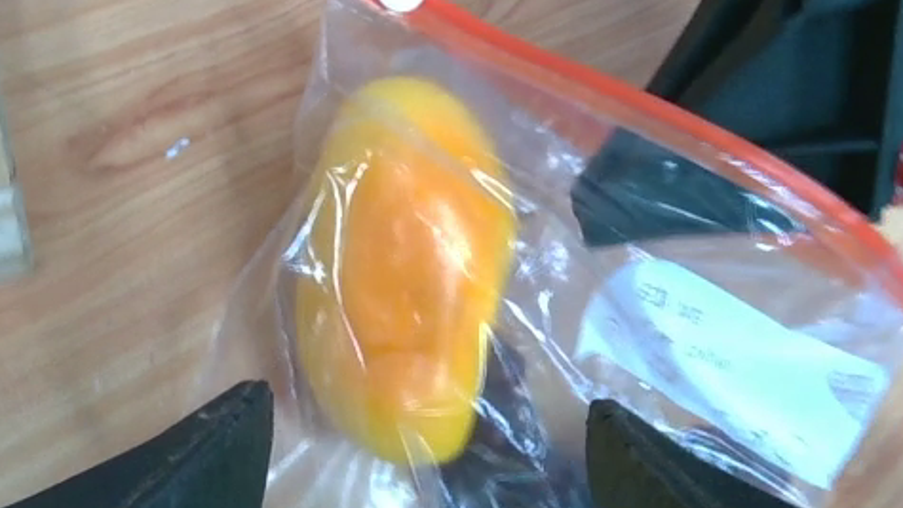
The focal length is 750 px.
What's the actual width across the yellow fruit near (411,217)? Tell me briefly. Something like 60 millimetres.
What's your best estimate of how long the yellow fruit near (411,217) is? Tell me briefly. 108 millimetres end to end.
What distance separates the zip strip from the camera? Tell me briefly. Around 195 millimetres.
